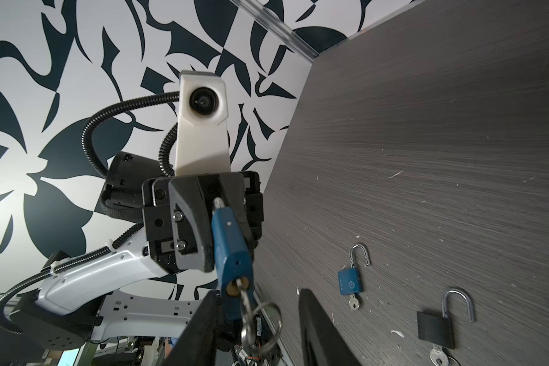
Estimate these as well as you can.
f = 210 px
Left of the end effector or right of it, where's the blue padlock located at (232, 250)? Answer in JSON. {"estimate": "left"}
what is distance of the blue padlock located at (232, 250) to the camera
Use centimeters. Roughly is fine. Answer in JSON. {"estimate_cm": 9}
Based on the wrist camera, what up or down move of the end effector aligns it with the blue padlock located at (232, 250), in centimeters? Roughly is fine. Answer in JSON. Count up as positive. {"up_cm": 2}
